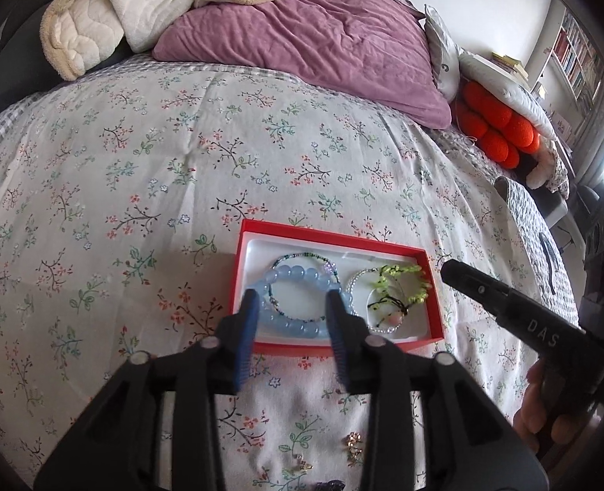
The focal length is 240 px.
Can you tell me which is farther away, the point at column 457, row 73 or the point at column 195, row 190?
The point at column 457, row 73.
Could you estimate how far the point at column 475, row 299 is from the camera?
12.6 cm.
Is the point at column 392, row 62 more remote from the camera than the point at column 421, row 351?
Yes.
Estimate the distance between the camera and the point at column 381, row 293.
20.3 cm.
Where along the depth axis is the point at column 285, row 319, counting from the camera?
16.5 cm.
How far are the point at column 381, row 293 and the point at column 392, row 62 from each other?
59.4 cm.
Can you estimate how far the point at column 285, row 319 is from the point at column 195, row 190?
16.2 cm.
